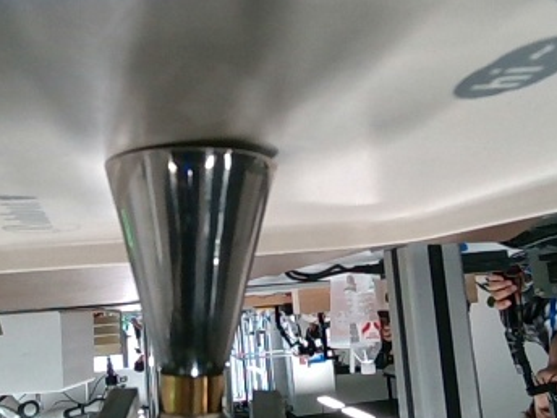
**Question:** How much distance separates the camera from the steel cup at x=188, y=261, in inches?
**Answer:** Roughly 5.2 in

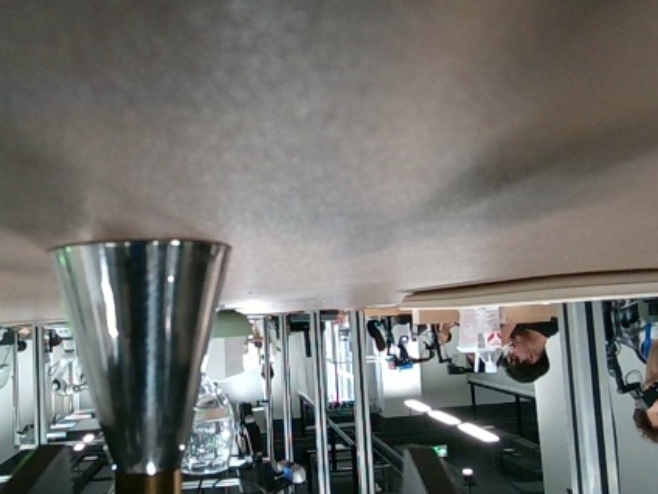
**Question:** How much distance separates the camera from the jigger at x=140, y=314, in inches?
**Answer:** Roughly 4.7 in

